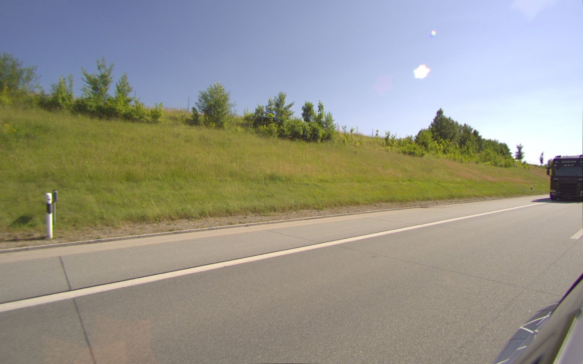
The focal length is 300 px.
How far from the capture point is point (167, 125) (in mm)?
19669

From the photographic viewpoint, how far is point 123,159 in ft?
41.4

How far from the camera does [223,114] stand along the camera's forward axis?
23.5 m

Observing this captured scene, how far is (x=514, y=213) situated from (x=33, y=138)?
21160 mm

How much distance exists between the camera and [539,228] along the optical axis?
941cm

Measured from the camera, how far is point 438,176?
3091cm

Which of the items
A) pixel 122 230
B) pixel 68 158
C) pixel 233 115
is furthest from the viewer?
pixel 233 115

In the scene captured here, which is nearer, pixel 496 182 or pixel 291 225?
pixel 291 225

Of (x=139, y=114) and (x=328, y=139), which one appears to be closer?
(x=139, y=114)

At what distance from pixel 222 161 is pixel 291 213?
17.3 feet

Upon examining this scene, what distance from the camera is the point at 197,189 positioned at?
1257cm

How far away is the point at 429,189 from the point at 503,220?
536 inches

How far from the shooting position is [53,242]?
283 inches

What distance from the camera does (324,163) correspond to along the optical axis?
2218 cm

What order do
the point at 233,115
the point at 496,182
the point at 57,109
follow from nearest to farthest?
the point at 57,109
the point at 233,115
the point at 496,182

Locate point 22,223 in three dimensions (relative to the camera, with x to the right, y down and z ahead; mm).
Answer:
(-6904, 1120, 7867)

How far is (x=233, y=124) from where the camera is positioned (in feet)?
81.7

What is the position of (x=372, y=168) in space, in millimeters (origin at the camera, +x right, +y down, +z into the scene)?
(6958, -801, 24749)

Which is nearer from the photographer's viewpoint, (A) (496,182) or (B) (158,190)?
(B) (158,190)

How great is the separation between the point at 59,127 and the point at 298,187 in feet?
37.9

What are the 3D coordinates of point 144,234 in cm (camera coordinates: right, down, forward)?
(-400, 149, 841)

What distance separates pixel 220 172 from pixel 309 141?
578 inches

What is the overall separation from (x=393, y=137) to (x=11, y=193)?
131 ft
